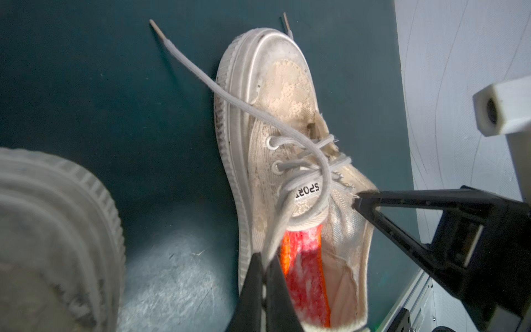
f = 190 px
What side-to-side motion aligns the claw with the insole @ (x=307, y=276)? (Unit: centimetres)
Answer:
3.6 centimetres right.
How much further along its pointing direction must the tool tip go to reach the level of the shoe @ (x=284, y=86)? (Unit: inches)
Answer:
Approx. 4.4 inches.
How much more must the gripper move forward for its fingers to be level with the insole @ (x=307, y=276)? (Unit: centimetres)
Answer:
Approx. 3.4 centimetres.
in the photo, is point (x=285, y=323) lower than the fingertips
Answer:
Yes.
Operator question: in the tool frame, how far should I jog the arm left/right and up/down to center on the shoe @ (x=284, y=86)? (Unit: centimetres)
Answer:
1.8 centimetres right, then 7.0 centimetres up.
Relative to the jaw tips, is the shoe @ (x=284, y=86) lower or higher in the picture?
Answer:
Higher.
